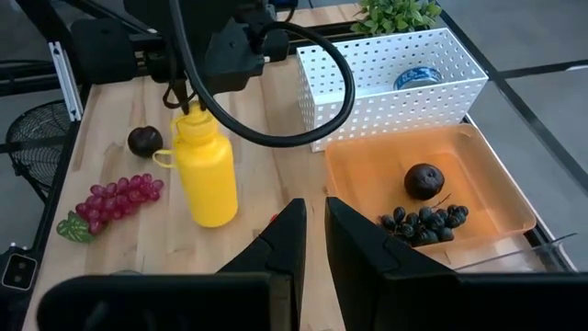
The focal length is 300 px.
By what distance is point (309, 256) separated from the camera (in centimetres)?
43.9

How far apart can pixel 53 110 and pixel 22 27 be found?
2.127 meters

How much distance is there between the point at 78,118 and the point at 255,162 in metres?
0.389

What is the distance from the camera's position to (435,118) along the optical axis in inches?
20.49

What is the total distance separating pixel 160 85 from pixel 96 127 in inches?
6.07

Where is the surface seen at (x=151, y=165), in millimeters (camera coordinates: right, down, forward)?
(-254, 4, 535)

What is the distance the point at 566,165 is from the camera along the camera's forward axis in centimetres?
151.4

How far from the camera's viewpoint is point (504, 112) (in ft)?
5.666

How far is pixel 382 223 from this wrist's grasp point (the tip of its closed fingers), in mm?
356

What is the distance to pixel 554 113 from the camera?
1.713m

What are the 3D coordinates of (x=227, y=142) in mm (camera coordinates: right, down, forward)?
(-83, -28, 382)

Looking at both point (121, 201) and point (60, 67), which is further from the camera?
point (60, 67)

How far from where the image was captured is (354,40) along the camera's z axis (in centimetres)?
52.6

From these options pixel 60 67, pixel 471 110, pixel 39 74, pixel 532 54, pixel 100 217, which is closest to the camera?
pixel 100 217

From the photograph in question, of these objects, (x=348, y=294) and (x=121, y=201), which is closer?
(x=348, y=294)

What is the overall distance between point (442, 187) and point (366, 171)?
4.78 inches

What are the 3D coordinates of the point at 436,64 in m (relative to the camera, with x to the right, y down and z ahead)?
(0.277, -0.190, 0.569)

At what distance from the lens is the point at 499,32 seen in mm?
2165

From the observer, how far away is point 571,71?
1.909m

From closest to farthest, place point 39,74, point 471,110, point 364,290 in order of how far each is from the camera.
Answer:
point 364,290
point 39,74
point 471,110

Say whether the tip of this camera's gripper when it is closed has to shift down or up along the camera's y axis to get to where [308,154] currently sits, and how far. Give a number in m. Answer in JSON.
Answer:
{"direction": "up", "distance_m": 0.035}

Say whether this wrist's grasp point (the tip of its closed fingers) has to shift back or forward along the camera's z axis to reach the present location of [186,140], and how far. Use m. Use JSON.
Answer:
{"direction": "forward", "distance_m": 0.242}

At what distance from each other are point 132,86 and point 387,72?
54.6 cm

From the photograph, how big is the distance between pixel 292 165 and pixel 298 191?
0.053m

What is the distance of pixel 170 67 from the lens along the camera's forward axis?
262 millimetres

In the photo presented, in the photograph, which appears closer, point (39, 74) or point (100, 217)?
point (100, 217)

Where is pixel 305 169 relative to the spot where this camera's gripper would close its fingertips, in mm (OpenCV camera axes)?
(12, -8, 415)
